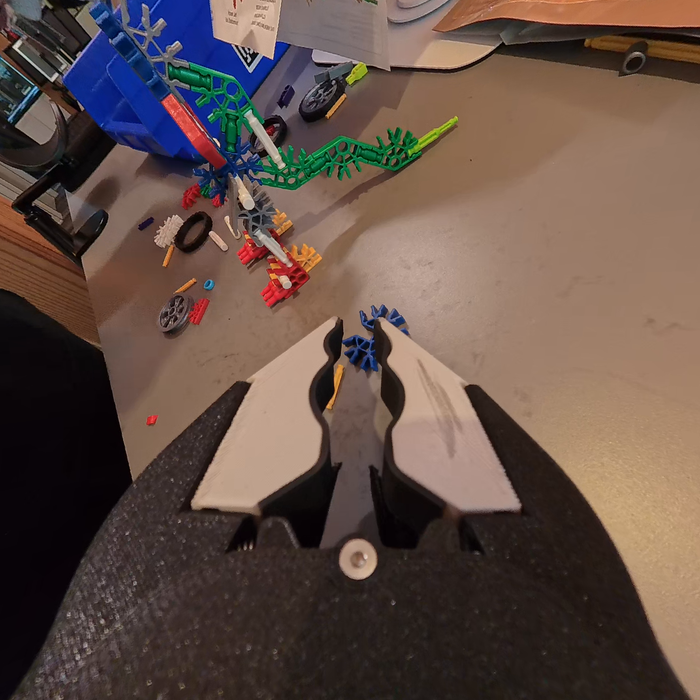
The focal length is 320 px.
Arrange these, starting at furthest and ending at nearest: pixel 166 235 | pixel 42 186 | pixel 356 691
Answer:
pixel 42 186, pixel 166 235, pixel 356 691

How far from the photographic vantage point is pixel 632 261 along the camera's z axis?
0.133 metres

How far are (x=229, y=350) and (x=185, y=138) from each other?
0.916 feet

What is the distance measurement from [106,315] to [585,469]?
1.407ft

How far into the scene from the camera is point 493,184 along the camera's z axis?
182 millimetres

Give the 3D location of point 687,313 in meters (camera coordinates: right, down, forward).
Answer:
(0.129, -0.014, 0.117)

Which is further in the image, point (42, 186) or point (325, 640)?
point (42, 186)

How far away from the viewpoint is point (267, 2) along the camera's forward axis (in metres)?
0.177

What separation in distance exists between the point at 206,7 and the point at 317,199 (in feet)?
0.812

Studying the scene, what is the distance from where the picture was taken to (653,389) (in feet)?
0.373

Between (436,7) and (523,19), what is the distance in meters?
0.112

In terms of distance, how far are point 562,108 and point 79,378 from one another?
1.347 ft

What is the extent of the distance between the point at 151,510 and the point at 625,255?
188mm

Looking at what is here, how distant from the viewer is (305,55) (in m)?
0.360

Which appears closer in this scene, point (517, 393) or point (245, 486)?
point (245, 486)

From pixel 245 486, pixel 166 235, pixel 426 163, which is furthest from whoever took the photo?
pixel 166 235

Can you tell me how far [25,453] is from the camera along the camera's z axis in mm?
225

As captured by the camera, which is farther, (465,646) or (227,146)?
(227,146)

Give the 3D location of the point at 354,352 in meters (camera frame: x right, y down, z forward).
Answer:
(0.003, 0.002, 0.175)

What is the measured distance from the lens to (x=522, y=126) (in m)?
0.187

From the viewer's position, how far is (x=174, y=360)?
0.263m

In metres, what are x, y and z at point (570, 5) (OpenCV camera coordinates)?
(0.122, -0.190, 0.175)

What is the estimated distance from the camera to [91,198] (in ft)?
1.772
